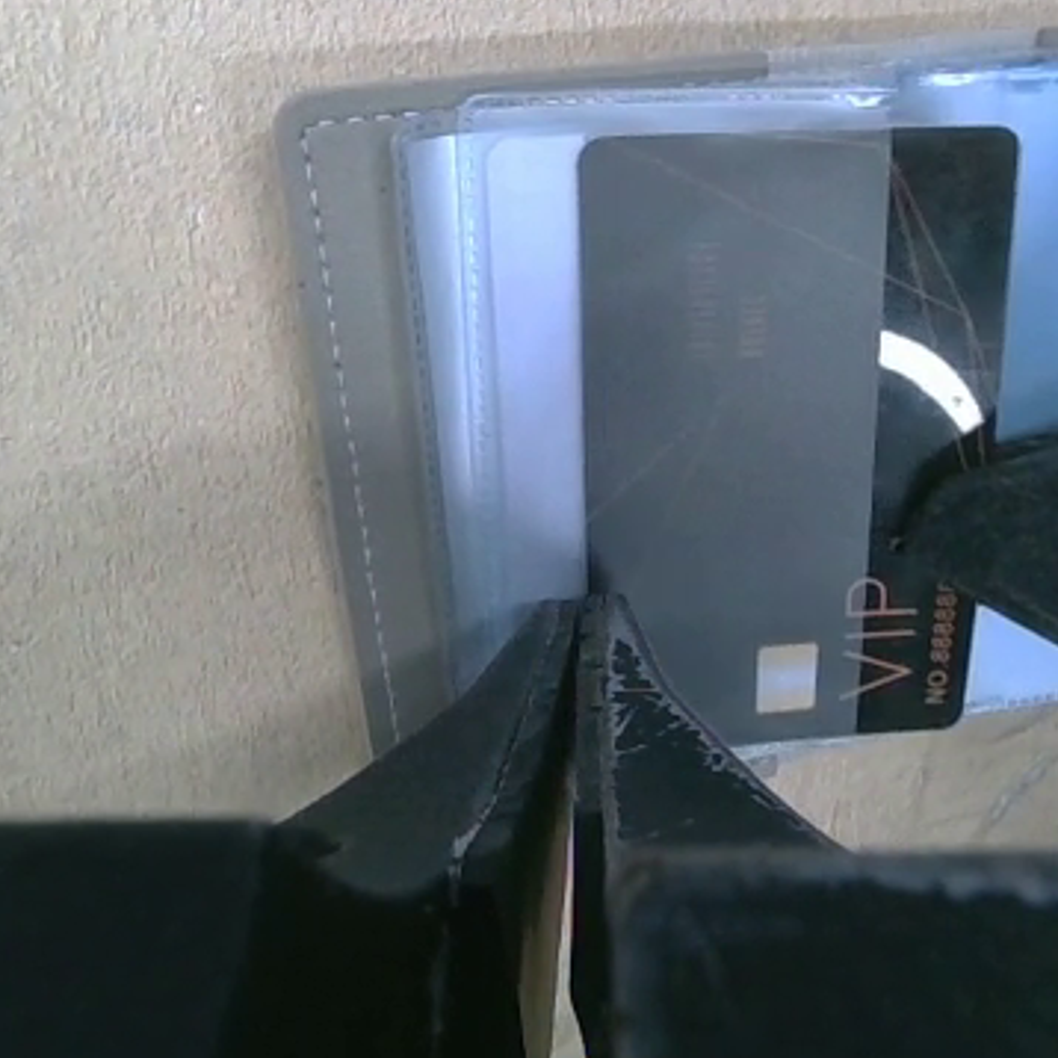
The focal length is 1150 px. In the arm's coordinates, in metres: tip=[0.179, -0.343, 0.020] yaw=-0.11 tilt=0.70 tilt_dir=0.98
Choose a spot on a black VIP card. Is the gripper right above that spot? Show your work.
Black VIP card: at (793, 297)
Where the gripper would land: (555, 594)
Error right in the picture ≈ 0.027 m
Error up in the picture ≈ 0.041 m
Picture right, in the arm's axes = (cos(yaw), sin(yaw)) = (cos(-0.11), sin(-0.11)) = (0.994, -0.110)
Picture up, in the arm's axes = (-sin(yaw), cos(yaw)) = (0.110, 0.994)
Move = error right * picture right + error up * picture up = 0.027 * (0.994, -0.110) + 0.041 * (0.110, 0.994) = (0.031, 0.038) m
Goal = tip + move = (0.179, -0.343) + (0.031, 0.038) = (0.210, -0.305) m
Distance to move = sqrt(0.031^2 + 0.038^2) = 0.049 m
Lined up (within 0.02 m)? 0.049 >= 0.02, so no
